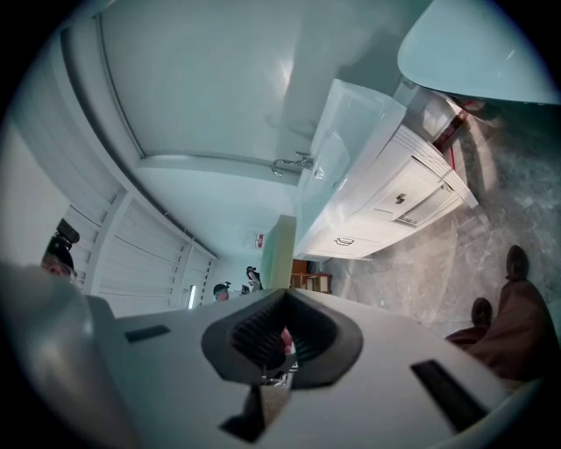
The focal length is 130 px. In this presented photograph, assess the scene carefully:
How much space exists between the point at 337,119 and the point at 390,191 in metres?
0.41

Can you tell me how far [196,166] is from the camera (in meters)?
0.99

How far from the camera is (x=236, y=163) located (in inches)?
41.08

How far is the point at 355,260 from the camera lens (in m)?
1.30

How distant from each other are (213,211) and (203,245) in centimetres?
217.7

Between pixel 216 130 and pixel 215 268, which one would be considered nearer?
pixel 216 130

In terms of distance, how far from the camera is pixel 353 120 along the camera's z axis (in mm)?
356

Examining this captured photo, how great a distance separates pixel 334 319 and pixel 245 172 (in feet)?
3.74

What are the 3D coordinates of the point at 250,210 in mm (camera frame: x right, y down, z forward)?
(-388, -180, 1462)

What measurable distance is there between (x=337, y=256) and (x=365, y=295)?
1.732ft

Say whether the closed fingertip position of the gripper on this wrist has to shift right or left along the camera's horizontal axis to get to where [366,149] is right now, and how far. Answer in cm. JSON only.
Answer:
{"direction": "right", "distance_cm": 20.7}

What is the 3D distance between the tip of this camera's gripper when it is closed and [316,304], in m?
0.04

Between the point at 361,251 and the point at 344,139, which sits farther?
the point at 361,251

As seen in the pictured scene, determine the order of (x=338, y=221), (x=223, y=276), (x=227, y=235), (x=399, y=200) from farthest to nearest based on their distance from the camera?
(x=223, y=276) → (x=227, y=235) → (x=338, y=221) → (x=399, y=200)

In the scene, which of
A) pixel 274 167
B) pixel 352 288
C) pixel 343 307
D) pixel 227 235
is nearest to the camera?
pixel 343 307

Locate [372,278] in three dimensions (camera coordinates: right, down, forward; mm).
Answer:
(790, 475, 1023)

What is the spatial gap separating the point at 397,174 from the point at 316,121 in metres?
0.66

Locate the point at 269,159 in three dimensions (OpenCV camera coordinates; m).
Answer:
(-0.122, -0.544, 1.007)

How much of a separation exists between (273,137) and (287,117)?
170 millimetres

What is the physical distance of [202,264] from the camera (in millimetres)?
3492

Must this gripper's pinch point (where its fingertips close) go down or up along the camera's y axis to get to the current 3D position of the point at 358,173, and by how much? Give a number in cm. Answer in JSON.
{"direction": "up", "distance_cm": 20.1}

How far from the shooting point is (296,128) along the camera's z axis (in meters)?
0.76

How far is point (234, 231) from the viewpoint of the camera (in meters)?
2.05

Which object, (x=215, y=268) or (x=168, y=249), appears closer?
(x=168, y=249)

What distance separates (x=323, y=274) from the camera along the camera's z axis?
178.4cm

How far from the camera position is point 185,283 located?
2785 mm

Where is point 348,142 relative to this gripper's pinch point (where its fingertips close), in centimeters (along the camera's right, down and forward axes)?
(23.3, -34.8, 28.9)
